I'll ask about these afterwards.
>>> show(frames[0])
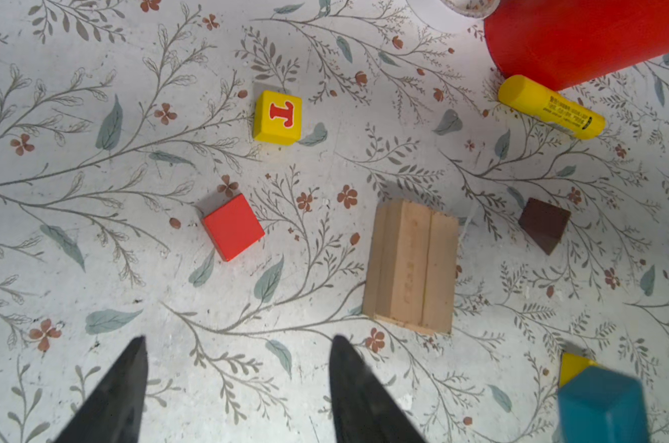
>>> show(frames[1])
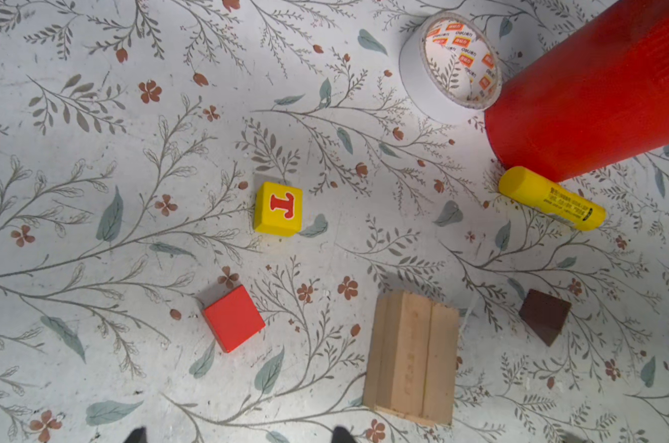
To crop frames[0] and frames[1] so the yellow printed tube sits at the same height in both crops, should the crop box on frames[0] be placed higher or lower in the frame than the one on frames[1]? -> Higher.
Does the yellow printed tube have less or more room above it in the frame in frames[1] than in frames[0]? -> More.
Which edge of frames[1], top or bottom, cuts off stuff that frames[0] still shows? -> Bottom.
